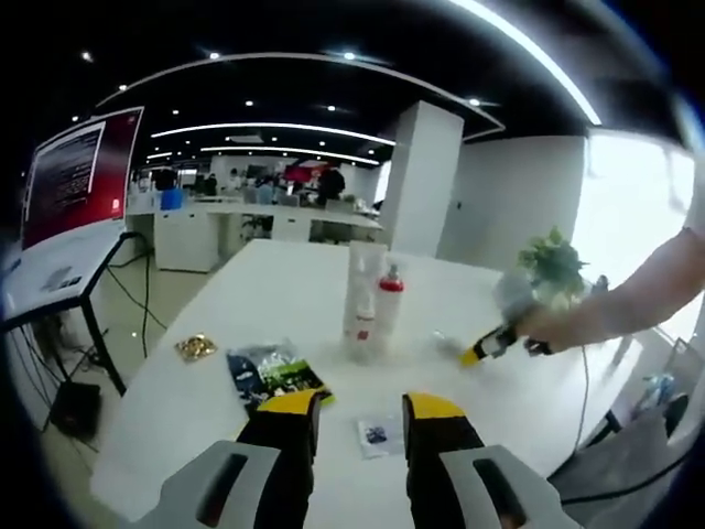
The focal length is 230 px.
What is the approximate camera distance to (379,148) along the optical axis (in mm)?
4930

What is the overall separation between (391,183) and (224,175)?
422.7 centimetres

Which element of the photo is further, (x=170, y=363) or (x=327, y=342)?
(x=327, y=342)

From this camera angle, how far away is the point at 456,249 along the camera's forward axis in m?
3.367

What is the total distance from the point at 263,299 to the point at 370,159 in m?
5.582

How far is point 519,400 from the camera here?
0.311 meters

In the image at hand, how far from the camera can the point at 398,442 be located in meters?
0.234

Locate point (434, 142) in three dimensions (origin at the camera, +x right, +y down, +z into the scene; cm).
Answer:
(87.7, -179.6, 237.9)

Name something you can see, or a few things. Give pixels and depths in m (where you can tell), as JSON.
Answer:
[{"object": "red-capped bottle", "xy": [388, 303], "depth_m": 0.375}, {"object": "table", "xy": [275, 298], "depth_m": 0.527}, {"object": "tall clear bottle", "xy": [361, 289]}, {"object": "dark packet", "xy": [273, 375], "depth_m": 0.300}]

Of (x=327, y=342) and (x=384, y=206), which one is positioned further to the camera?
(x=384, y=206)

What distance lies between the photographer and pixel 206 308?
16.57 inches

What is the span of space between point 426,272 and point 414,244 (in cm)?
201.0

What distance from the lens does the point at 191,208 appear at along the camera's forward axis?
2.101 metres

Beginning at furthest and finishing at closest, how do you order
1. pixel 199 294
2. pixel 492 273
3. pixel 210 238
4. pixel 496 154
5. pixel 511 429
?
1. pixel 496 154
2. pixel 210 238
3. pixel 492 273
4. pixel 199 294
5. pixel 511 429

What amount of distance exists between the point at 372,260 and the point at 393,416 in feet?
0.743

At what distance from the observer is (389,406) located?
0.291m

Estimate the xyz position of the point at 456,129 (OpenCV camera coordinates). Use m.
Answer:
(1.207, -2.059, 2.334)

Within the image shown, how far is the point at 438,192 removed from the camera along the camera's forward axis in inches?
104.79
